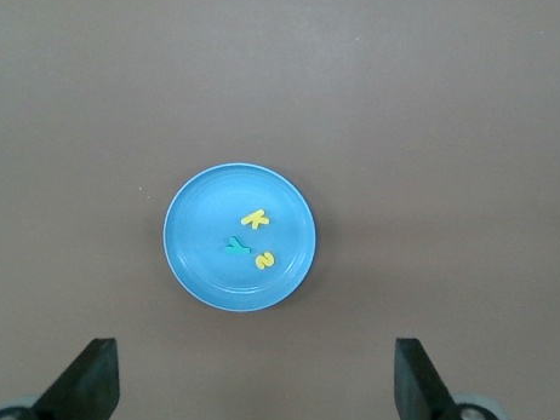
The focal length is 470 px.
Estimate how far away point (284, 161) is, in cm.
61.9
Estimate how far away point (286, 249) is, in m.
0.626
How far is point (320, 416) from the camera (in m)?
0.661
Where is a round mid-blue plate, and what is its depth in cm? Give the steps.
Location: (241, 257)
Edge pixels: (164, 237), (315, 237)
Size in the image = 315 - 164 = 151 px
Actual size ≈ 19.8 cm
Depth = focal length * actual size / size in the image = 470 * 19.8 / 151 = 61.6 cm
